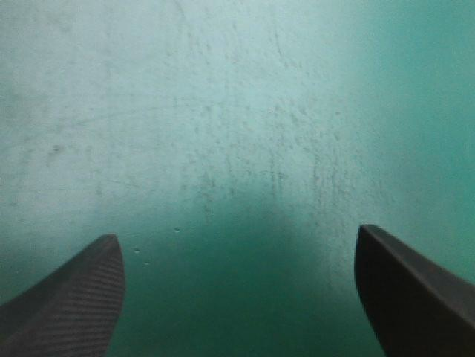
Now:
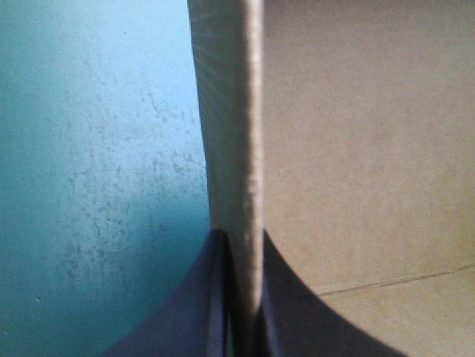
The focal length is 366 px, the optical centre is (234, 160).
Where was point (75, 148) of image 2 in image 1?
[212, 75]
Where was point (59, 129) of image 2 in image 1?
[199, 49]
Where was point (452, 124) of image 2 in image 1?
out of view
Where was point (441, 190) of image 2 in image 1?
out of view
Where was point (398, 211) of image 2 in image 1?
out of view
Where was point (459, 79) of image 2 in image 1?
out of view
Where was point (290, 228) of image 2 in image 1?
out of view
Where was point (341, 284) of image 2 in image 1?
out of view
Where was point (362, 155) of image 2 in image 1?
out of view
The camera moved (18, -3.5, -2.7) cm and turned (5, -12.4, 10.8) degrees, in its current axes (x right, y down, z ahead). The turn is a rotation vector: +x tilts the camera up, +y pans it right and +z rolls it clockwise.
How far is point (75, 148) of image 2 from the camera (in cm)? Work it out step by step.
In image 1: (212, 75)
Lens distortion: small
Corrected for the turn = (212, 75) rotated by (-5, 12.4, -10.8) degrees = (278, 106)
Parallax in x = 278 − 75 = 203 px
Pixels from centre = 278 − 234 = 44 px
Depth = (focal length × move right − pixels from centre × move ahead) / parallax = (366 × 18 − 44 × (-2.7)) / 203 = (6588 − (-118.8)) / 203 = 6706.8 / 203 = 33.0 cm
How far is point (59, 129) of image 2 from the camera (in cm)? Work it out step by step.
In image 1: (199, 49)
Lens distortion: small
Corrected for the turn = (199, 49) rotated by (-5, 12.4, -10.8) degrees = (261, 84)
Parallax in x = 261 − 59 = 202 px
Pixels from centre = 261 − 234 = 27 px
Depth = (focal length × move right − pixels from centre × move ahead) / parallax = (366 × 18 − 27 × (-2.7)) / 202 = (6588 − (-72.9)) / 202 = 6660.9 / 202 = 33.0 cm
